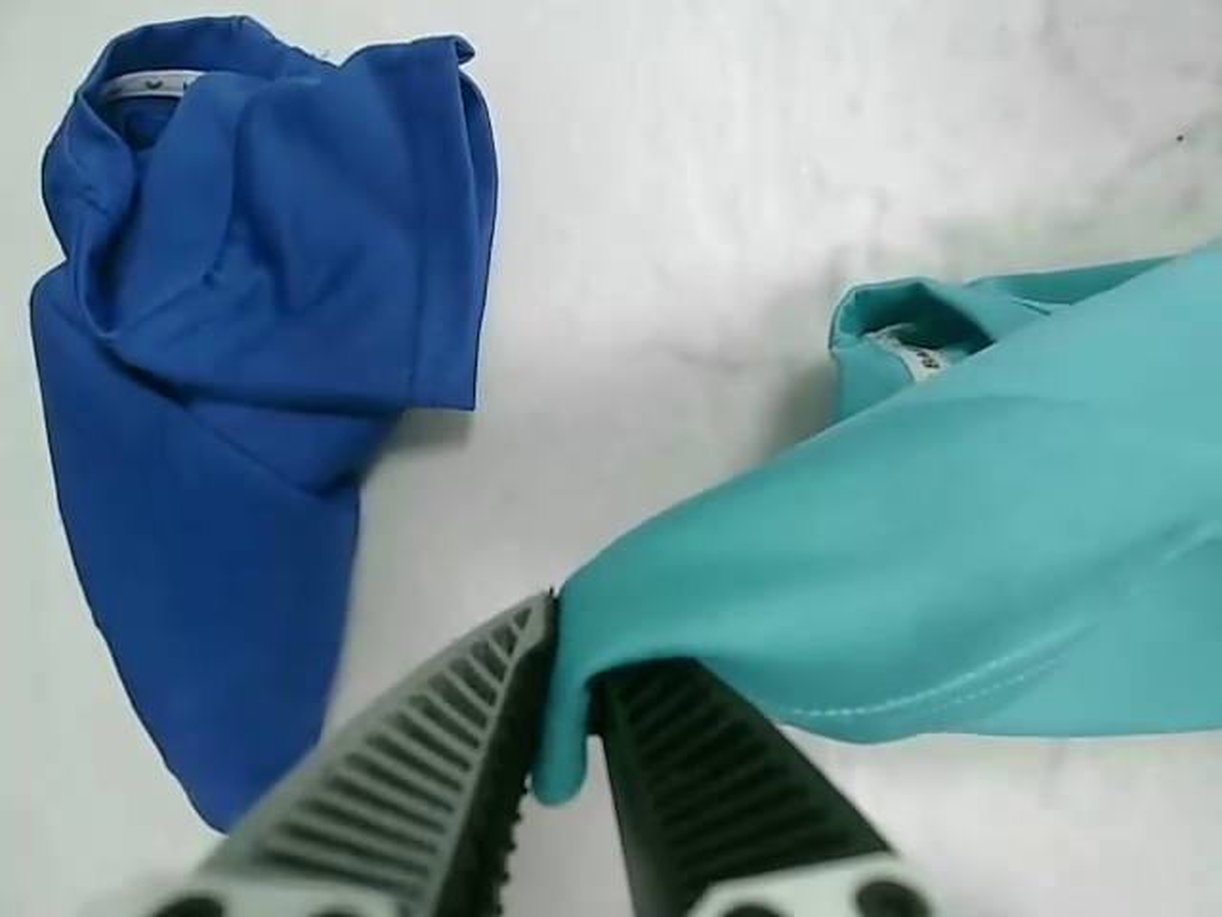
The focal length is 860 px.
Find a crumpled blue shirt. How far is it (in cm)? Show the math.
Pixel: (231, 344)
Edge pixels: (211, 823), (282, 43)
Size in pixels = sqrt((282 - 211)**2 + (823 - 43)**2) = 783 px
Actual size ~ 23.2 cm
Depth = focal length * actual size / size in pixels = 860 * 23.2 / 783 = 25.5 cm
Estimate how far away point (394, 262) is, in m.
0.242
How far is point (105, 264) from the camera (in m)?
0.250
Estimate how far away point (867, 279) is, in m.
0.222
